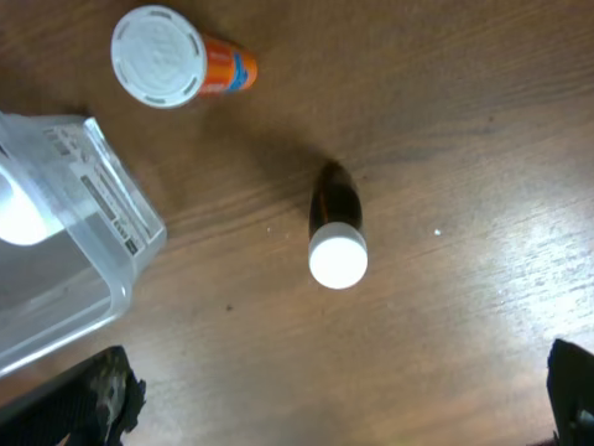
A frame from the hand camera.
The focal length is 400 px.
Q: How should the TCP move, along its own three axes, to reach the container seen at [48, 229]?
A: left 0.148 m, down 0.022 m, forward 0.120 m
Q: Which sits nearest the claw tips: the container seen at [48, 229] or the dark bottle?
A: the dark bottle
